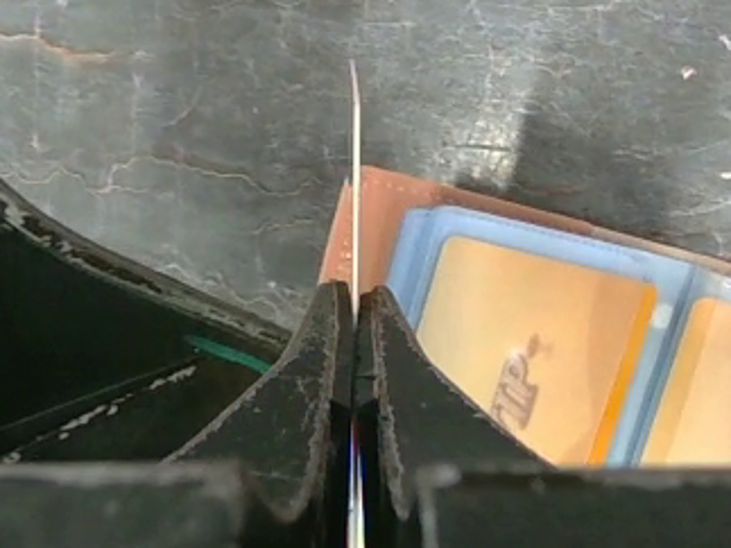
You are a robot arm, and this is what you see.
the spot at x=132, y=141 range from camera: 0.269 metres
direct distance the spot at x=333, y=10–the spot at x=136, y=281: 0.107 metres
Euclidean the spot at x=569, y=12–the spot at x=632, y=132: 0.034 metres
distance from the spot at x=315, y=227 to the spot at x=84, y=372: 0.092 metres
